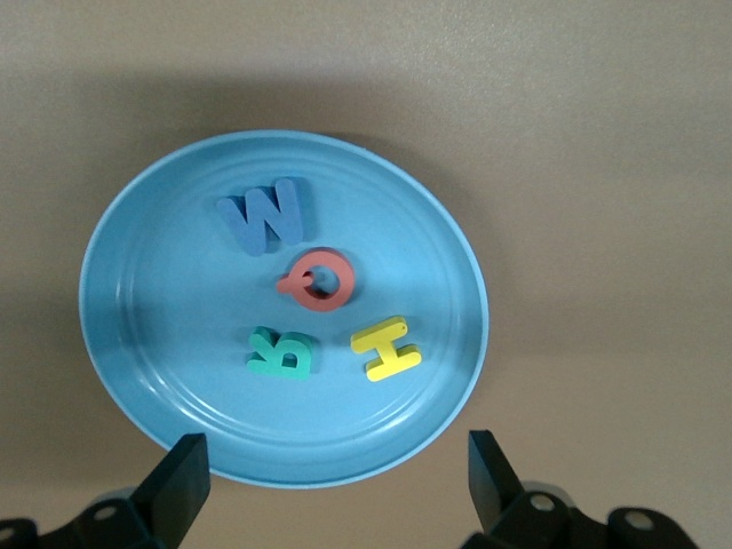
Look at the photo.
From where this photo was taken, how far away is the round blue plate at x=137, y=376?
23.5 cm
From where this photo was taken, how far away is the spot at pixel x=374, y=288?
22.8 cm
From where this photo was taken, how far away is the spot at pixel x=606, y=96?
19.8 cm
